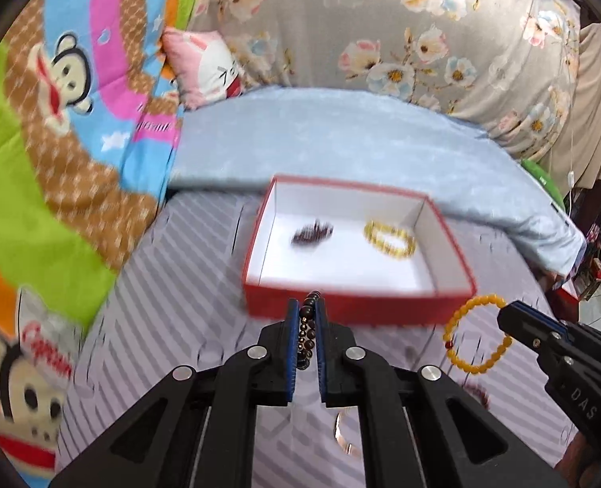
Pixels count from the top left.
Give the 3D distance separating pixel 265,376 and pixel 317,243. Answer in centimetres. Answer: 25.8 cm
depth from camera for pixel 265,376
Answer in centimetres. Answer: 7.1 cm
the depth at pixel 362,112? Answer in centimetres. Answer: 77.7 cm
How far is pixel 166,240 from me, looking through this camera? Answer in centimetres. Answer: 30.8 cm
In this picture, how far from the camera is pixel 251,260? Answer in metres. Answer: 0.220 m
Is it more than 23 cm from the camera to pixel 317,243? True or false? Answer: True
